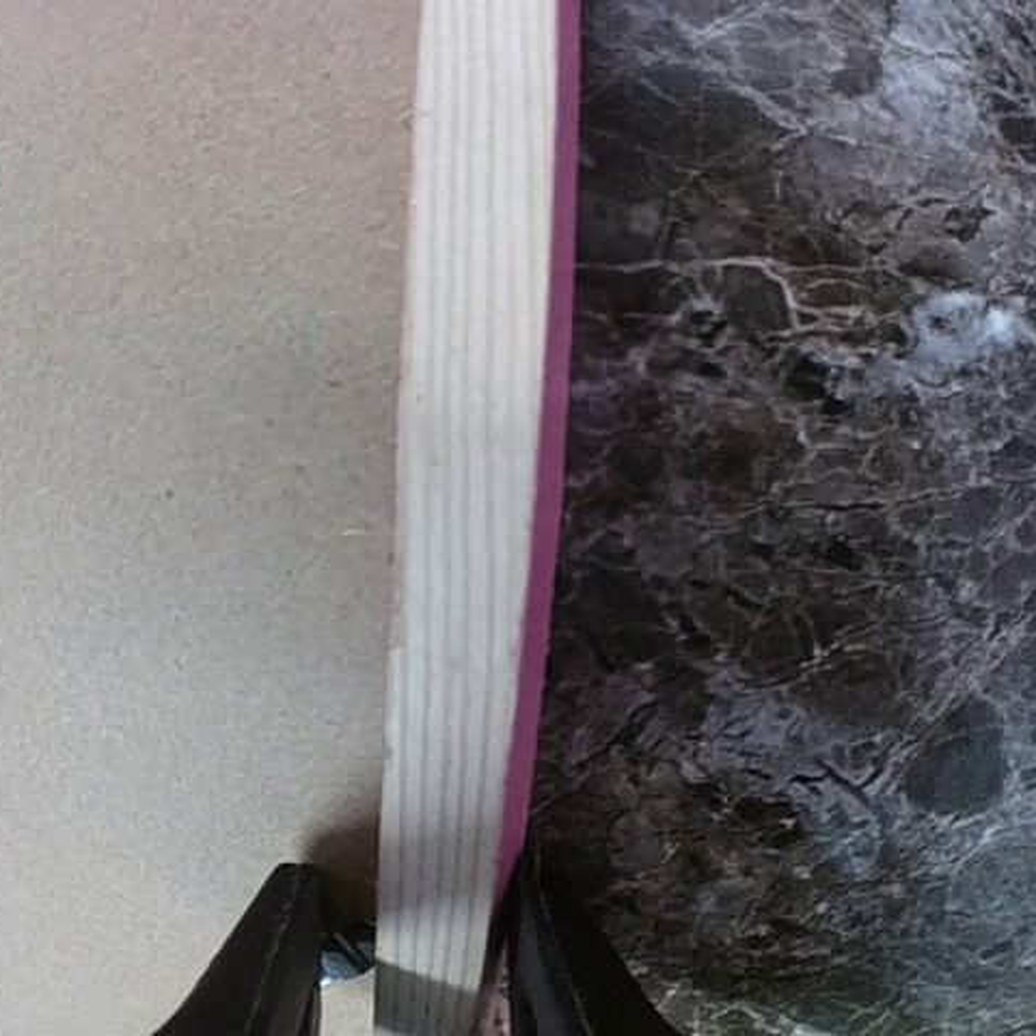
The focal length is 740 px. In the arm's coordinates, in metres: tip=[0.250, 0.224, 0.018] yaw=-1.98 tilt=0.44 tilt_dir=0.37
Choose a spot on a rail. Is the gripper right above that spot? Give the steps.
Rail: at (467, 432)
Where the gripper would land: (417, 894)
Error right in the picture ≈ 0.010 m
Error up in the picture ≈ 0.063 m
Picture right, in the arm's axes = (cos(yaw), sin(yaw)) = (cos(-1.98), sin(-1.98)) = (-0.398, -0.917)
Picture up, in the arm's axes = (-sin(yaw), cos(yaw)) = (0.917, -0.398)
Move = error right × picture right + error up × picture up = 0.010 × (-0.398, -0.917) + 0.063 × (0.917, -0.398) = (0.054, -0.034) m
Goal = tip + move = (0.250, 0.224) + (0.054, -0.034) = (0.304, 0.190) m
Length of the move = √(0.054² + (-0.034)²) = 0.064 m
Lined up (within 0.02 m)? 0.064 ≥ 0.02, so no
